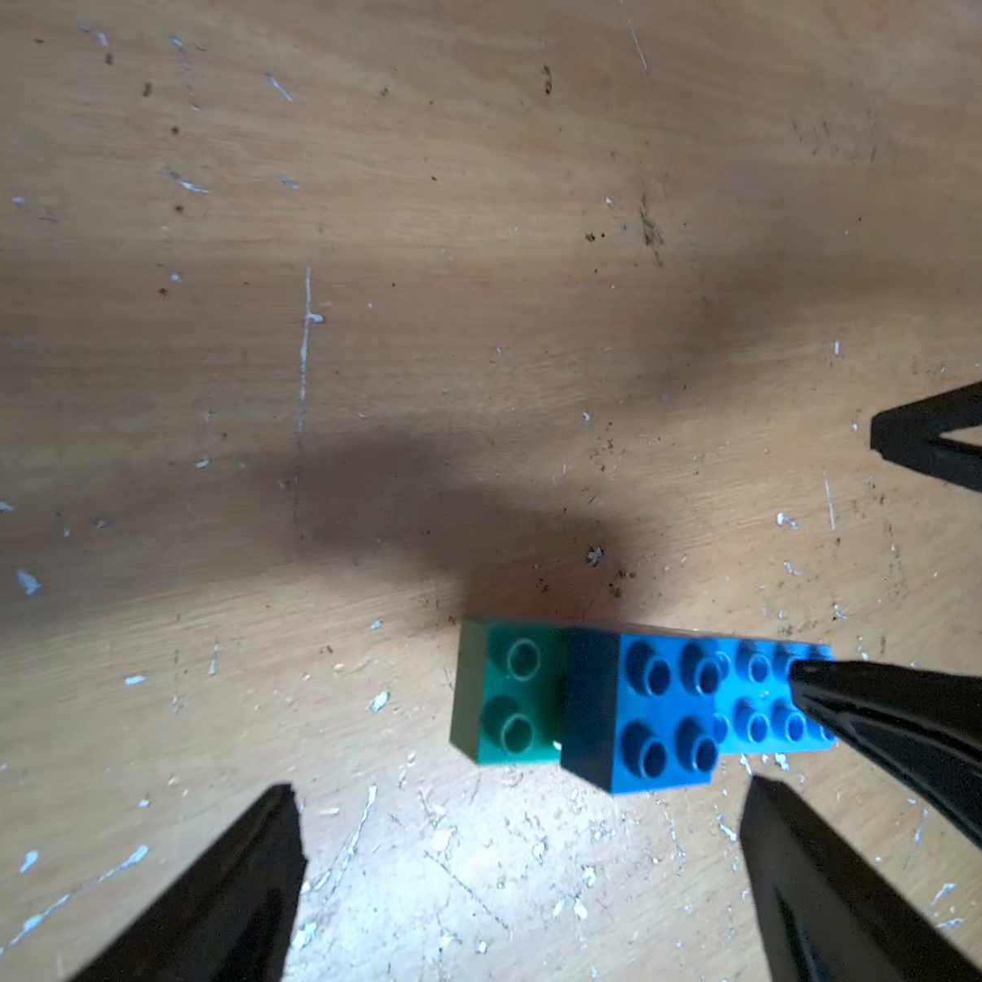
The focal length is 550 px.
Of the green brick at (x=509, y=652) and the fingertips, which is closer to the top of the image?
The green brick at (x=509, y=652)
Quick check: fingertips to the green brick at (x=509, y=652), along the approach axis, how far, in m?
Approx. 0.039 meters
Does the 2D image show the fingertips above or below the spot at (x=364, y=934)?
Above
